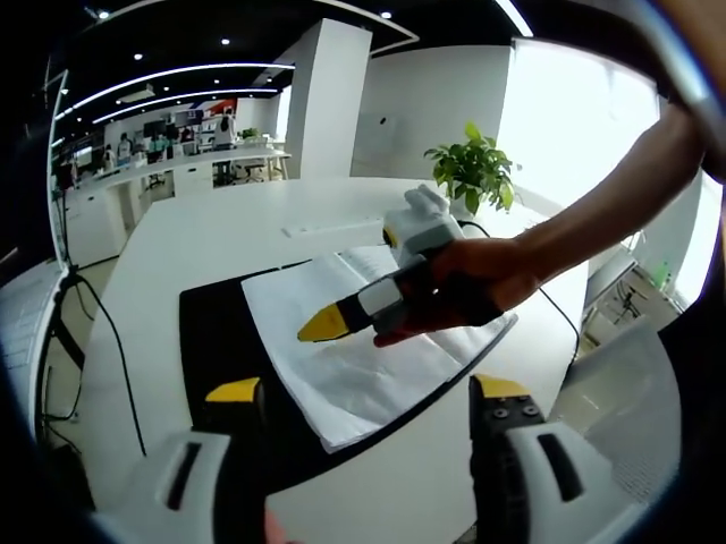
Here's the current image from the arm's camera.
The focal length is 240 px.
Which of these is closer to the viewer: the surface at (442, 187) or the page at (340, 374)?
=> page at (340, 374)
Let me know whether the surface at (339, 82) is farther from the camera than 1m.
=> yep
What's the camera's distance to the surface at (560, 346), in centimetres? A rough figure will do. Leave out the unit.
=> 31
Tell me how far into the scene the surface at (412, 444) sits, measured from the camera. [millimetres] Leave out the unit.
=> 181
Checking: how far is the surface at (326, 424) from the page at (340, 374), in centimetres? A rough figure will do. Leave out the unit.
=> 6
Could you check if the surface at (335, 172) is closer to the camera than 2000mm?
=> nope
